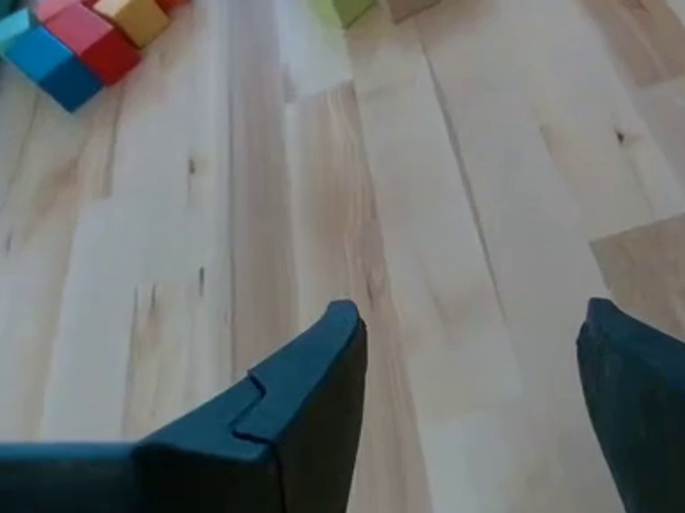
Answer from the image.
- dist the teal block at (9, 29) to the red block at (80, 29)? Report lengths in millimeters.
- Around 66 mm
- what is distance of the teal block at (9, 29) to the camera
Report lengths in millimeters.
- Around 405 mm
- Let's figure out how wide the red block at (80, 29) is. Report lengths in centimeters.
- Around 2.8 cm
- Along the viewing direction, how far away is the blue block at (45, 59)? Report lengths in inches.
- Around 14.8 in
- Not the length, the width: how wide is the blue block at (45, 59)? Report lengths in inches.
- Around 1.1 in
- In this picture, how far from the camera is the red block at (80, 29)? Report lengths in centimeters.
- Around 38.5 cm
